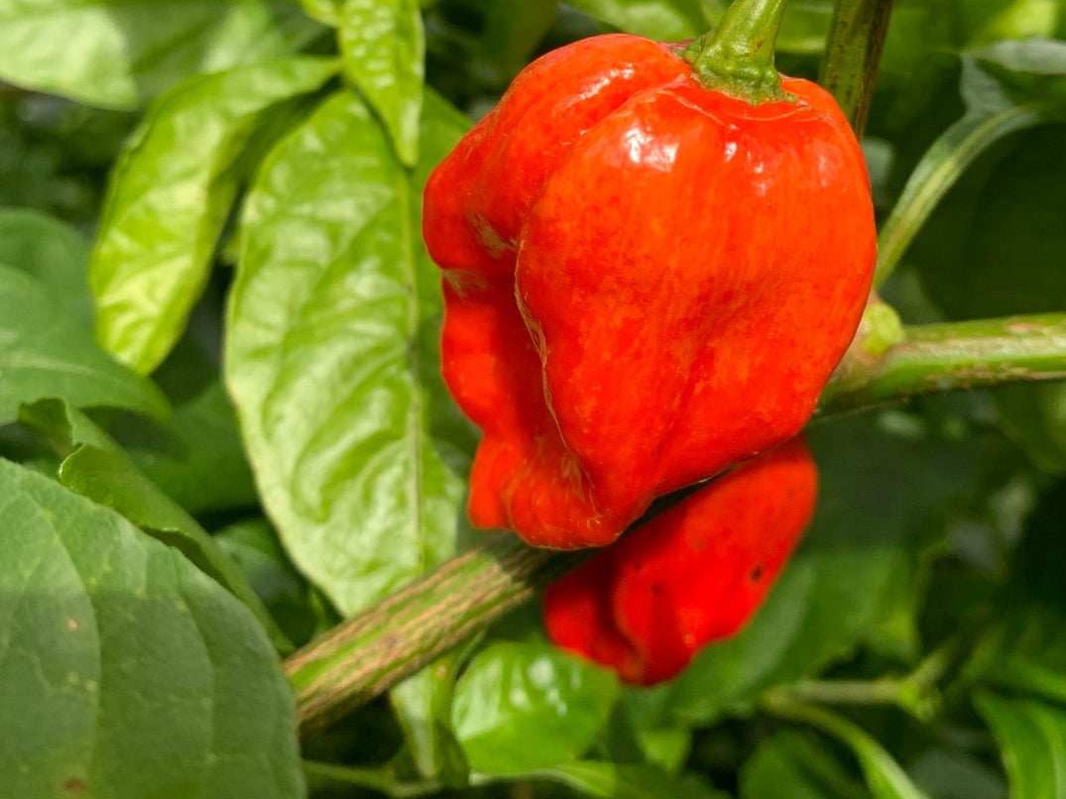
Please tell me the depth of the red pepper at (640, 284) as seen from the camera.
0.156 metres

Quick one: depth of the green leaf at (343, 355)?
0.210 metres

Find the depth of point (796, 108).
0.164 metres

